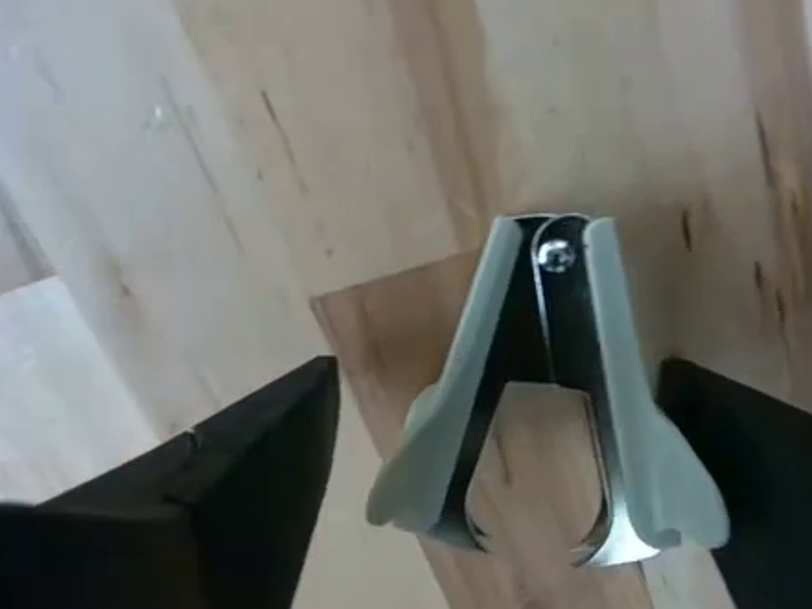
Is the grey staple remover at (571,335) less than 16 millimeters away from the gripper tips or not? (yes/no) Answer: no
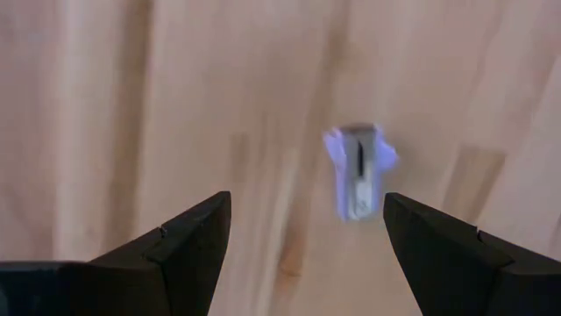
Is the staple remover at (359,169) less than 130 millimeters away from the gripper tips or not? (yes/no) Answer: yes
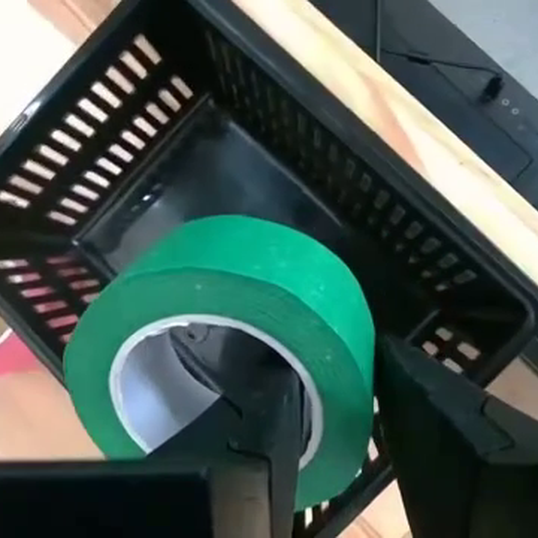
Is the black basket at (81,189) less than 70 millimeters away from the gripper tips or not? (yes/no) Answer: no
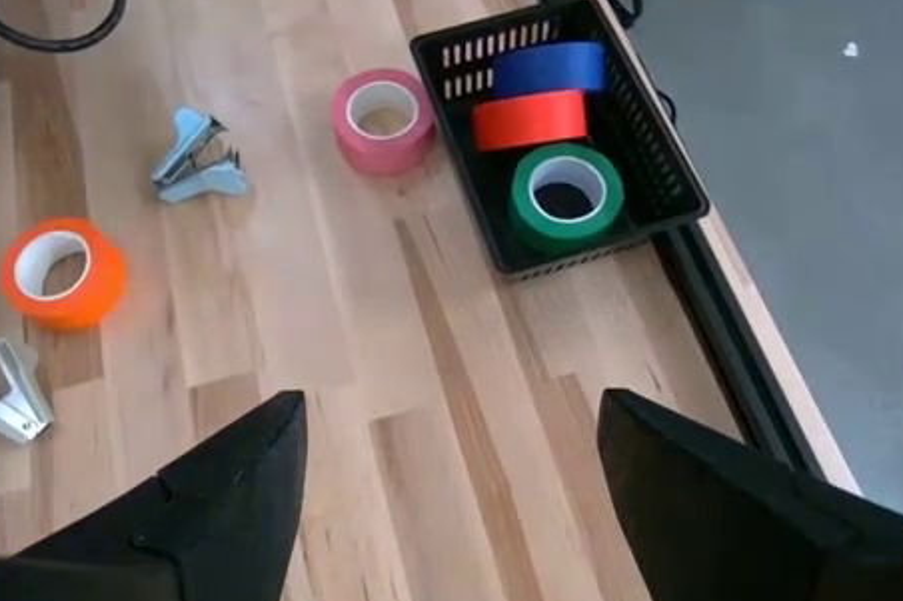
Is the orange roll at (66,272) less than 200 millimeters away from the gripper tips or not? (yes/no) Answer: no
